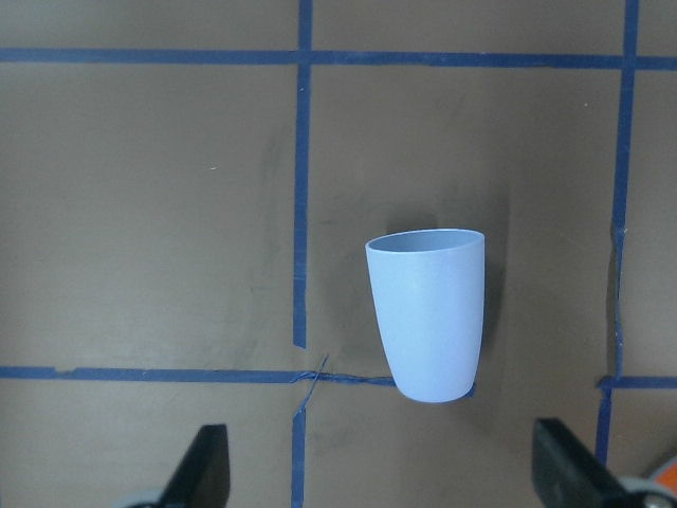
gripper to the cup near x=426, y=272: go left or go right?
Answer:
right
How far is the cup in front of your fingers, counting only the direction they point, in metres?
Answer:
I'd say 0.141 m.
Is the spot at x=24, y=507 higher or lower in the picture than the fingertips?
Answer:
In the picture, the spot at x=24, y=507 appears lower than the fingertips.
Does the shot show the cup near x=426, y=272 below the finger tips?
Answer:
No.
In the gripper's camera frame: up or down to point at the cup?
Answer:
The answer is up.
